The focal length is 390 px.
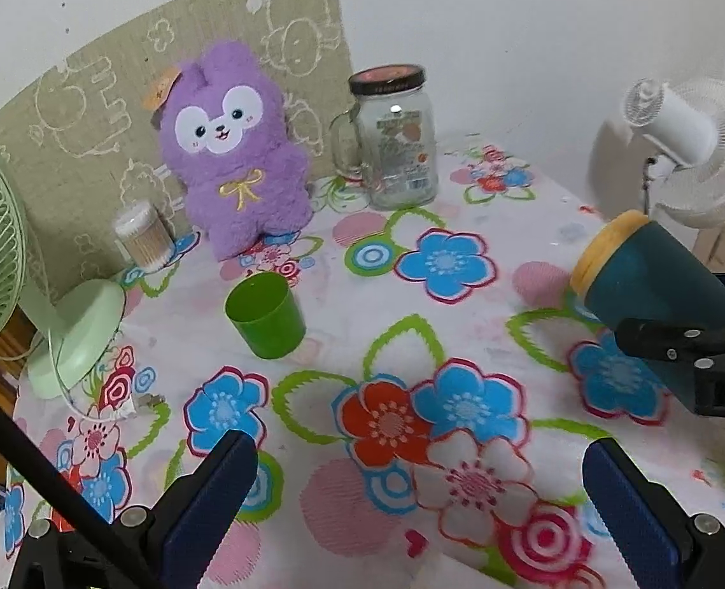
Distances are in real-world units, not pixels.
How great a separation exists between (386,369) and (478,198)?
0.742 feet

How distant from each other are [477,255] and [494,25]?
36.4 centimetres

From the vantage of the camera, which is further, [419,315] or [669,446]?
[419,315]

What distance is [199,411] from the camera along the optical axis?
279mm

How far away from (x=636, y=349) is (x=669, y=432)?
101 mm

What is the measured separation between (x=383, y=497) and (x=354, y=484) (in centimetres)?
2.0

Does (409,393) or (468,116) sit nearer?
(409,393)

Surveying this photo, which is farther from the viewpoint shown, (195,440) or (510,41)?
(510,41)

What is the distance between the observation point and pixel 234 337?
0.326 meters

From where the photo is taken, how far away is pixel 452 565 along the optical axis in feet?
0.427

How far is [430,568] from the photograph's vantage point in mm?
130

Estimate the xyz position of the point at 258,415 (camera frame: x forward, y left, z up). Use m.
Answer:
(0.265, 0.076, -0.085)

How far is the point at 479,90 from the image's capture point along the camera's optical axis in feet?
1.622

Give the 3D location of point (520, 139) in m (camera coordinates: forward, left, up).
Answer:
(0.568, -0.251, 0.260)

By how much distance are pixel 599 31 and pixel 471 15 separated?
0.263 m

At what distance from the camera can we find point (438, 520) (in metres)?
0.189

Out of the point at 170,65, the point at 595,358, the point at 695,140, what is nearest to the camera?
the point at 595,358

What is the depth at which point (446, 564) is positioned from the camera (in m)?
0.131

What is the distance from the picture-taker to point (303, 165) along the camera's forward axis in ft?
1.311

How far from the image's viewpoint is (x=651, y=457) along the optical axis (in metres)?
0.176

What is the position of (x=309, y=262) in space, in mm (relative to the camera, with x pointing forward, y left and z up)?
(375, 51, 31)

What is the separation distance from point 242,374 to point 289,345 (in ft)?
0.147

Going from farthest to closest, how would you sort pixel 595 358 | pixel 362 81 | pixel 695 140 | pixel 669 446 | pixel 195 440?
pixel 695 140
pixel 362 81
pixel 195 440
pixel 595 358
pixel 669 446
